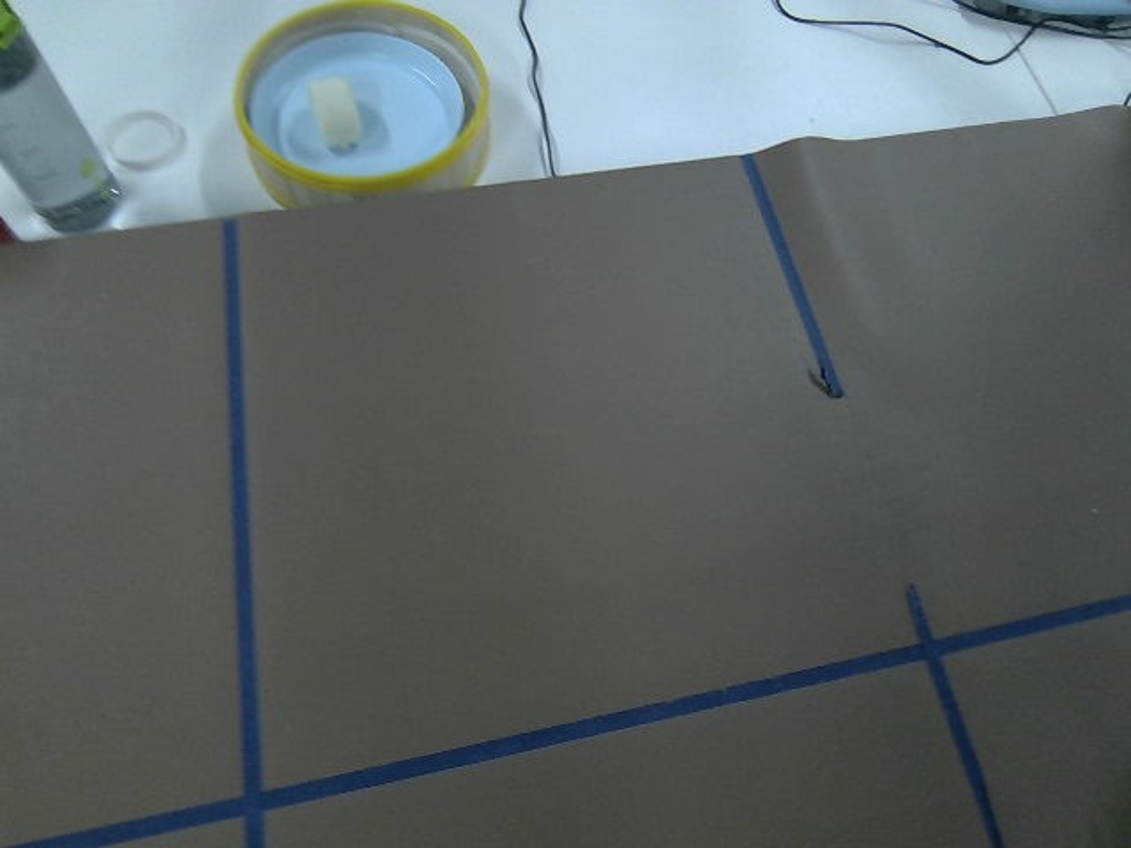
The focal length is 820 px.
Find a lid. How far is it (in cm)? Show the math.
Location: (350, 105)
Edge pixels: (248, 104), (463, 104)
Size in pixels = 463 - 248 = 215 px
Physical size ≈ 17.8 cm
Distance = focal length * physical size / size in pixels = 820 * 17.8 / 215 = 67.9 cm
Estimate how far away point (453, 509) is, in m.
0.51
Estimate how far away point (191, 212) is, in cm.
67.5
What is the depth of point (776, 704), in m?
0.48
